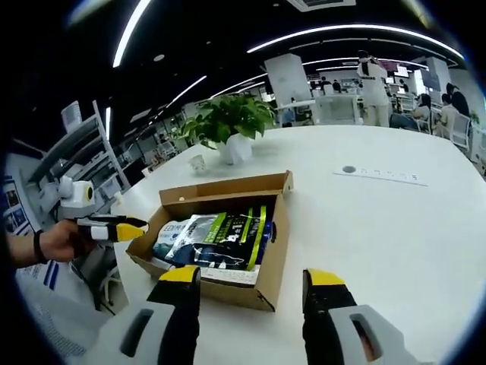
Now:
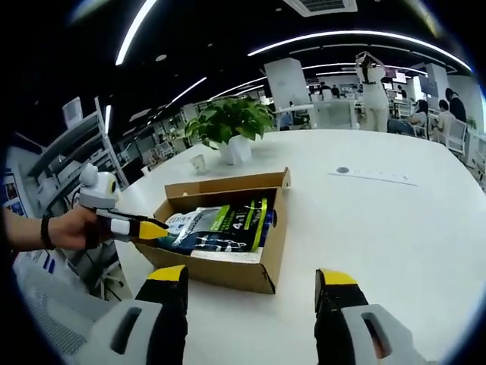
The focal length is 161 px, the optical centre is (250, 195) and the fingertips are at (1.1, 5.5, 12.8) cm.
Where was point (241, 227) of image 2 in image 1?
[237, 239]
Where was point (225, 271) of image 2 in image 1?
[220, 290]
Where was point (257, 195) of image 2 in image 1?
[255, 202]
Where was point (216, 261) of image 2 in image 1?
[210, 279]
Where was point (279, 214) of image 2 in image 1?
[278, 226]
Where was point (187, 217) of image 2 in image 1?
[181, 225]
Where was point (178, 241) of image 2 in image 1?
[172, 253]
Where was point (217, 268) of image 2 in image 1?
[210, 286]
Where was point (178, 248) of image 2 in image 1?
[172, 261]
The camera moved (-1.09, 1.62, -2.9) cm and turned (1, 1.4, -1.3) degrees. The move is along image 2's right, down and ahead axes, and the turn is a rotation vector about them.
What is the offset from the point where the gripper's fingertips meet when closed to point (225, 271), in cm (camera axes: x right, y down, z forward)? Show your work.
In image 1: (220, 290)
Lens distortion: too large to triangulate
Depth by eye ≈ 19.3 cm
Right of the camera ≈ -3.3 cm
Down from the camera ≈ 9.9 cm
Offset = (right, down, depth) - fingertips = (-3.3, 9.9, 19.3) - (1.1, 5.5, 12.8) = (-4.4, 4.4, 6.5) cm
Would the fingertips close on that exact spot? no
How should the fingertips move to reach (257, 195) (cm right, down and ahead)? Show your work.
In image 1: (255, 202)
Lens distortion: small
Without the rotation = (255, 202) rotated by (-1, -1.4, 1.3) degrees = (251, 205)
Disparity in y = 205 - 195 = 10 px
Pixels from centre = 205 - 195 = 10 px
Depth = (focal length × move down - pixels from centre × move ahead) / disparity = (161 × 1.62 - 10 × (-2.9)) / 10 = (260.82 - (-29)) / 10 = 289.82 / 10 = 29.0 cm
Right of the camera ≈ 1.1 cm
Down from the camera ≈ 0.1 cm
Offset = (right, down, depth) - fingertips = (1.1, 0.1, 29.0) - (1.1, 5.5, 12.8) = (0.0, -5.4, 16.2) cm
Would the fingertips close on that exact spot? no
